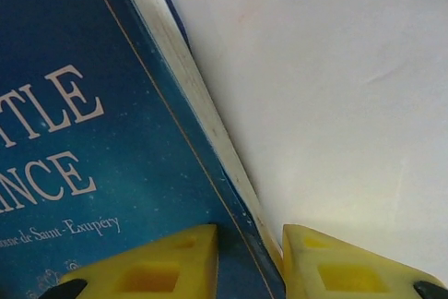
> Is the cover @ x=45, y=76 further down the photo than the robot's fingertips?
no
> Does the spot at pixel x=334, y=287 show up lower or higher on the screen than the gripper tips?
lower
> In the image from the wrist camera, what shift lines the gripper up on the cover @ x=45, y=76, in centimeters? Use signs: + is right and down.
[-4.8, -4.2]
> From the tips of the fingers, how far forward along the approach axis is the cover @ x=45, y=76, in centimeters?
0.9
